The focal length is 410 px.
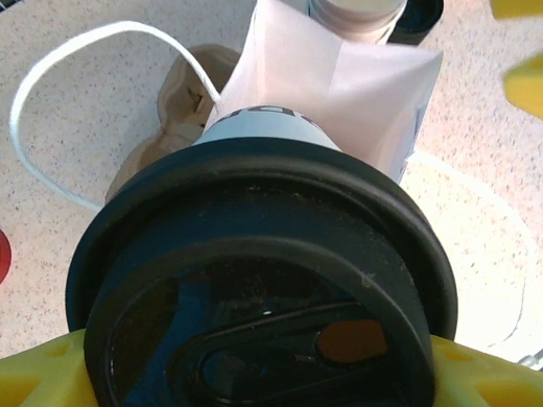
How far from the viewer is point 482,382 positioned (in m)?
0.069

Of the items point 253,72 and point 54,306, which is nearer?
point 253,72

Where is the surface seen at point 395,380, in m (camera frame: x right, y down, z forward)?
(0.023, 0.033, 0.075)

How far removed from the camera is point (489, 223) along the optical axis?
478mm

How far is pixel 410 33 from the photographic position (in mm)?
470

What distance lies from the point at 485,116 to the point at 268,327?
518 millimetres

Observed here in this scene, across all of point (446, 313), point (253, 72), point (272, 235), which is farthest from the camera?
point (253, 72)

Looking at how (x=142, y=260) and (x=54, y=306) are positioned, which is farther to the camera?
(x=54, y=306)

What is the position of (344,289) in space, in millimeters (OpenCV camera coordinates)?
(12, 14, 67)

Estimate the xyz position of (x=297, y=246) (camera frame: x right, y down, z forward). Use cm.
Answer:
(0.4, 0.7, 6.4)

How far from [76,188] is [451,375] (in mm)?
484

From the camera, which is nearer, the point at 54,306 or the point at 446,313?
the point at 446,313

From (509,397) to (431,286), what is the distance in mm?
24

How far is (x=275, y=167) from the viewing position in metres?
0.073

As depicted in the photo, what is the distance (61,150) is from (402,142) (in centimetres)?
41.8

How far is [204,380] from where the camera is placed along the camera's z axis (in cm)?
8.0

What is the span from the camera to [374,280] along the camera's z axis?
0.217 feet

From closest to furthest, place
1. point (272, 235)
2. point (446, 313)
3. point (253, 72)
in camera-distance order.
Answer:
1. point (272, 235)
2. point (446, 313)
3. point (253, 72)

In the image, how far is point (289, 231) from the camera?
0.214 ft

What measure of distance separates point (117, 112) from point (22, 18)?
19.1 cm

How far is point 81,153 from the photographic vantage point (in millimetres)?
483

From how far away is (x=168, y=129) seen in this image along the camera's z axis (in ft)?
1.293
